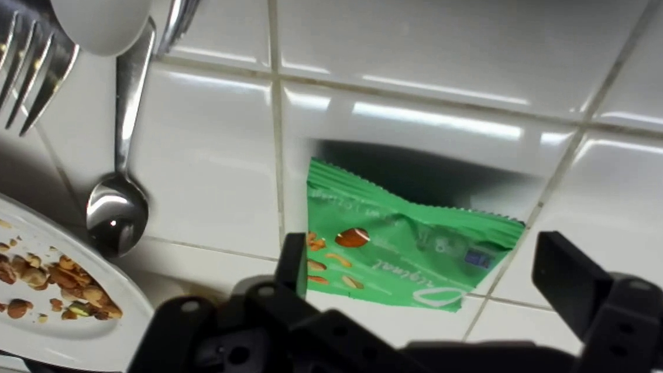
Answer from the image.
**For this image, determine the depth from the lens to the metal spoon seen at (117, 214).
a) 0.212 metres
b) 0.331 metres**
a

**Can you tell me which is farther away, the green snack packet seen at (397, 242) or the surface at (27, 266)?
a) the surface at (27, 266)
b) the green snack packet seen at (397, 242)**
a

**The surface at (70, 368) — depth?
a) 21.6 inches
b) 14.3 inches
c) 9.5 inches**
b

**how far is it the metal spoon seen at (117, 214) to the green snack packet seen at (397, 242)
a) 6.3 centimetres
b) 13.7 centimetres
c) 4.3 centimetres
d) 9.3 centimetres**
b

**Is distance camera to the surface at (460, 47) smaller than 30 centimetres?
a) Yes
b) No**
a

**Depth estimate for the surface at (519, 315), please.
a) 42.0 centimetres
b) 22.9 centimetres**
b

